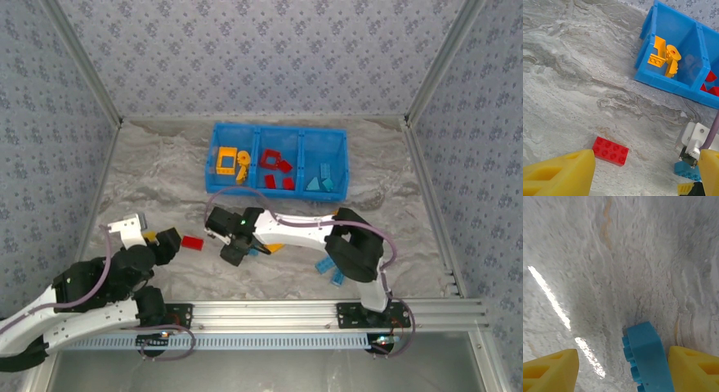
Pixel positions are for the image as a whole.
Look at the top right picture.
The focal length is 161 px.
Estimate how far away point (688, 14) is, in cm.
65.0
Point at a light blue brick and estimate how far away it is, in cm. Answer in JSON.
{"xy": [687, 170], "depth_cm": 31.5}
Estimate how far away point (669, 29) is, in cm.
50.4
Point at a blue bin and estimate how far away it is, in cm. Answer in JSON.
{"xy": [652, 77], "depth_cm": 37.9}
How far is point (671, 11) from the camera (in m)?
0.464
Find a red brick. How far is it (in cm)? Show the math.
Pixel: (610, 150)
Edge pixels: (593, 145), (626, 158)
Size in the image = sqrt((626 - 593)**2 + (158 - 145)**2) = 35 px
Real size ~ 6.4 cm
Depth = focal length * real size / size in the image = 161 * 6.4 / 35 = 29.4 cm
